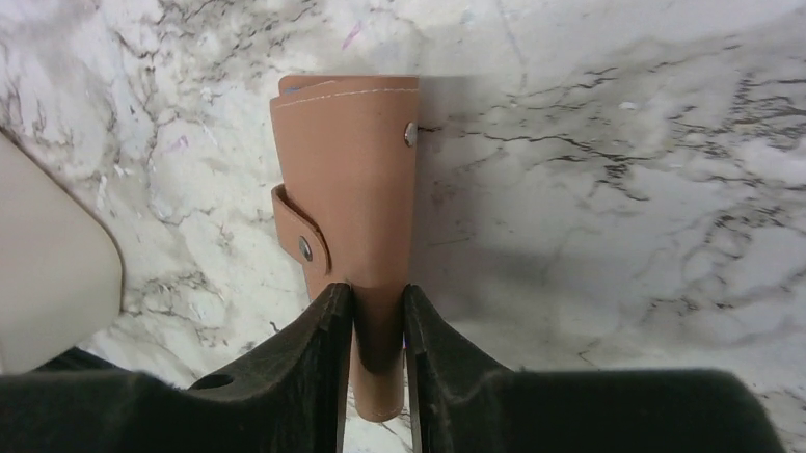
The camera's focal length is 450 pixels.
Moving straight along its axis, the tool tip reaches the level of the small metal snap at (303,242) after 1 inch.
Horizontally, the small metal snap at (303,242) is offset from the gripper to the left.
